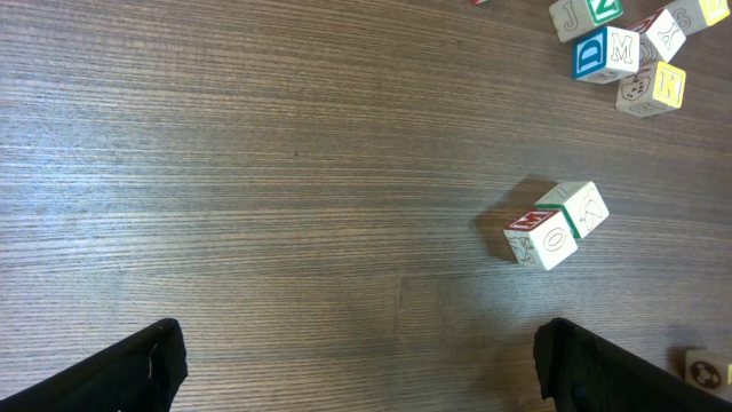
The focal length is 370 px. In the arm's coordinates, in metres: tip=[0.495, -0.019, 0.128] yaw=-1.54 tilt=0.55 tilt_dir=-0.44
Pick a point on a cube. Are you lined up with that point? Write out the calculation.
Cube: at (542, 242)
Where the gripper would land: (304, 267)
Error right in the image ≈ 0.151 m
Error up in the image ≈ 0.016 m
Image right, in the arm's axes = (cos(yaw), sin(yaw)) = (cos(-1.54), sin(-1.54)) = (0.031, -1.000)
Image up, in the arm's axes = (-sin(yaw), cos(yaw)) = (1.000, 0.031)
Move = error right × image right + error up × image up = 0.151 × (0.031, -1.000) + 0.016 × (1.000, 0.031) = (0.021, -0.151) m
New position = tip + move = (0.495, -0.019) + (0.021, -0.151) = (0.516, -0.170) m
Length of the move = √(0.021² + (-0.151)²) = 0.152 m
Lined up (within 0.02 m)? 0.152 ≥ 0.02, so no
